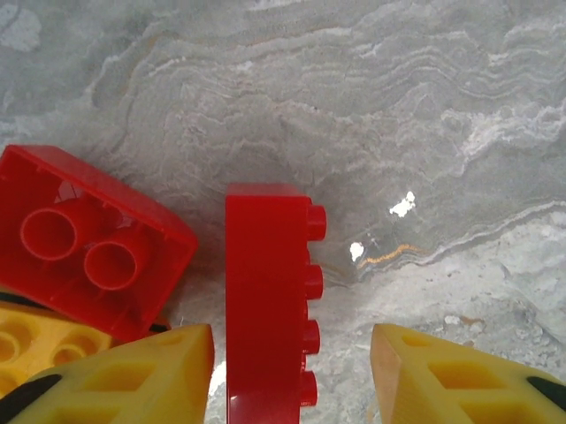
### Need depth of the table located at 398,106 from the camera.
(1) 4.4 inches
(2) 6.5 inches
1

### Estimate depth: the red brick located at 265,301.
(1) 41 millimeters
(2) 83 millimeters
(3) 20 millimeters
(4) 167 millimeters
2

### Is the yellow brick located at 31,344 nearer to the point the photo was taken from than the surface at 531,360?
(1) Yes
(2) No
1

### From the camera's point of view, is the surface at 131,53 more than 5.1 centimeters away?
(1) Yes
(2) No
1

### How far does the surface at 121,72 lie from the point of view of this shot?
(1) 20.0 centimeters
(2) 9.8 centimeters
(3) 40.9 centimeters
2

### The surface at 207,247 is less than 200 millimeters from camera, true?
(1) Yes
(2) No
1

